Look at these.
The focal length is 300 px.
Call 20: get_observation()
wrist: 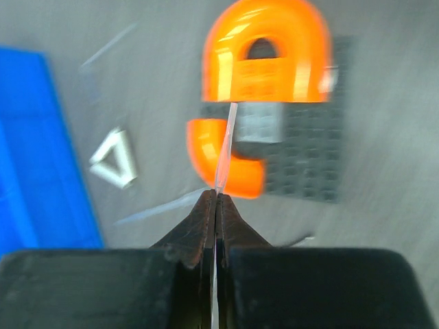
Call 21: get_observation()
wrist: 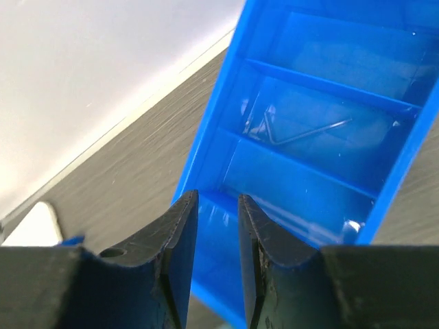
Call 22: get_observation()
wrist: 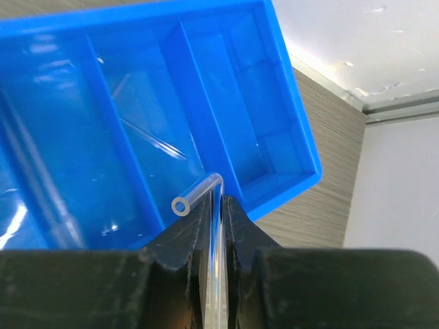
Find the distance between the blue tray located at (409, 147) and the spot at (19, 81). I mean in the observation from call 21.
My estimate is 42.2 cm.

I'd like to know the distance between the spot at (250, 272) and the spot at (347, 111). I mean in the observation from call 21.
Close to 27.7 cm.

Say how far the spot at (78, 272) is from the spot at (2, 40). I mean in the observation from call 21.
I get 36.7 cm.

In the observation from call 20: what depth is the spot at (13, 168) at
It's about 31.1 cm away.

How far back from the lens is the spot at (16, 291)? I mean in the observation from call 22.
Roughly 3.1 cm from the viewpoint.

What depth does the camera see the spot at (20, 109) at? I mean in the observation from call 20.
Roughly 33.4 cm from the viewpoint.

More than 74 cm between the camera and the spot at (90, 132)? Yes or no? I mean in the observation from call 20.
no

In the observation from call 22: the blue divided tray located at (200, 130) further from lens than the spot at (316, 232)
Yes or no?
no

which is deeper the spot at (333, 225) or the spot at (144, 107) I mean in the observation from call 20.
That would be the spot at (144, 107).

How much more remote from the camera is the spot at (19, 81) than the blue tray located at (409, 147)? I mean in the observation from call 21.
The spot at (19, 81) sits 14.2 cm further back.

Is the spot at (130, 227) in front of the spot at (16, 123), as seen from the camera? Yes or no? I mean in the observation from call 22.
no

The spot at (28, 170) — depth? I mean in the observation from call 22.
Approximately 25.2 cm.

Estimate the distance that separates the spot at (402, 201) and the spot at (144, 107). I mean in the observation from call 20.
The distance is about 26.1 cm.

